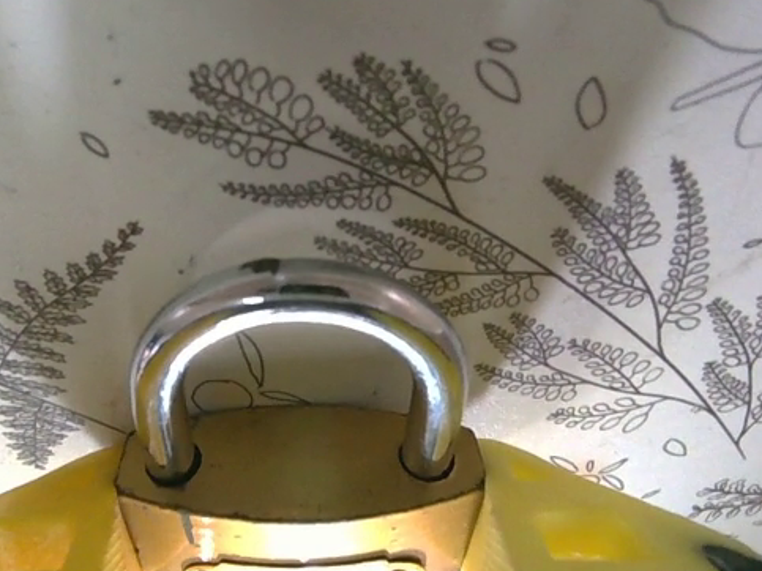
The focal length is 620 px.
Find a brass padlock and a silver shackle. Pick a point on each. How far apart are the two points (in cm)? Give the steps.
Brass padlock: at (270, 518), depth ≈ 7.5 cm
Silver shackle: at (267, 292), depth ≈ 6.8 cm
Offset in the image plane ≈ 2.8 cm
Depth offset = 7.5 - 6.8 = 0.7 cm
Total distance = √(offset in the image plane² + depth offset²) = √(2.8² + 0.7²) = 2.9 cm
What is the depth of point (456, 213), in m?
0.068
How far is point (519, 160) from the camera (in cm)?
6.4
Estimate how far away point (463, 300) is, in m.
0.076
